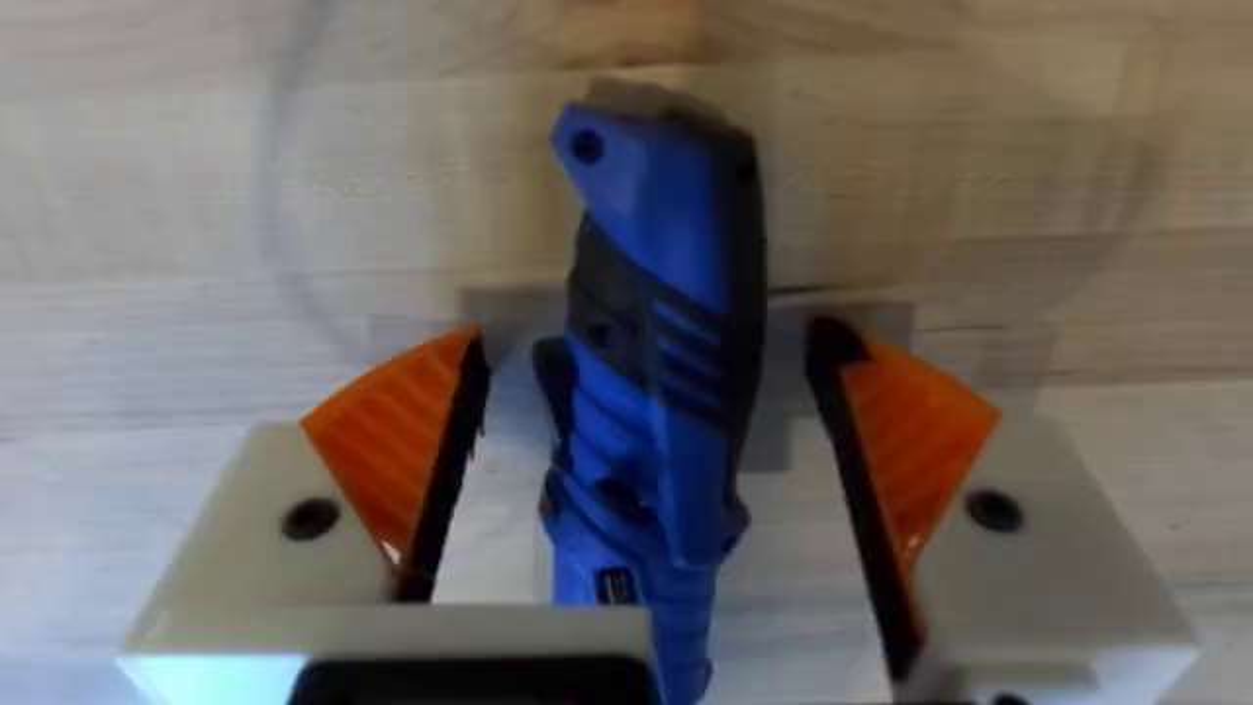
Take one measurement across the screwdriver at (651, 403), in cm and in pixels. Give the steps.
Actual size ≈ 5.5 cm
Endpoints: (547, 396), (750, 411)
Size in the image = √((750 - 547)² + (411 - 396)²) = 204 px
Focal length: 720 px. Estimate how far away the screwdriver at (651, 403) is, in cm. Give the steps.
Distance = focal length · actual size / size in the image = 720 · 5.5 / 204 = 19.4 cm
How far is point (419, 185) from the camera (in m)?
0.18
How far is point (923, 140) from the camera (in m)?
0.17
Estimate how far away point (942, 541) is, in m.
0.11
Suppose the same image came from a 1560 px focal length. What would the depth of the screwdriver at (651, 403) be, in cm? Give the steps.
Distance = focal length · actual size / size in the image = 1560 · 5.5 / 204 = 42.1 cm
